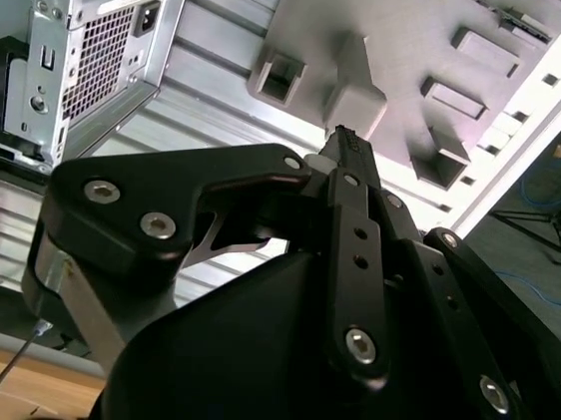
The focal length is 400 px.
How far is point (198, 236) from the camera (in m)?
0.098
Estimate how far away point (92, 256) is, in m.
0.072
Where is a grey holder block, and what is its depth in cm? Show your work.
Position in the image: (442, 170)
Edge pixels: (428, 180), (455, 137)
Size in the image = √((455 − 428)² + (180 − 137)²) = 51 px
Physical size ≈ 4.8 cm
Depth = focal length × physical size ÷ size in the image = 400 × 4.8 ÷ 51 = 37.6 cm
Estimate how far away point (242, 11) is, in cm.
32.7
